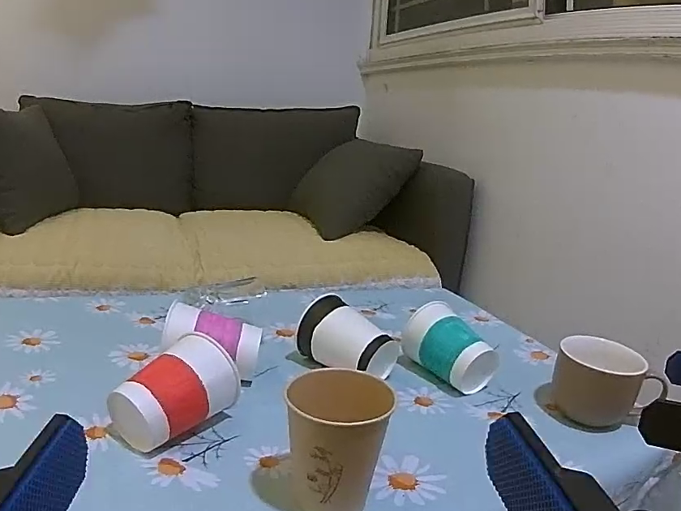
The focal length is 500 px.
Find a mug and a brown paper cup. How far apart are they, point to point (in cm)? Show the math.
Mug: pixel (600, 375), depth ≈ 40.1 cm
Brown paper cup: pixel (334, 405), depth ≈ 33.4 cm
Difference in the image plane ≈ 26.2 cm
Depth difference = 40.1 - 33.4 = 6.7 cm
Straight-line distance = √(difference in the image plane² + depth difference²) = √(26.2² + 6.7²) = 27.0 cm
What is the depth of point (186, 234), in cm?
122.6
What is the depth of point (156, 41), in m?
1.512
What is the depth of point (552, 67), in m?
0.908
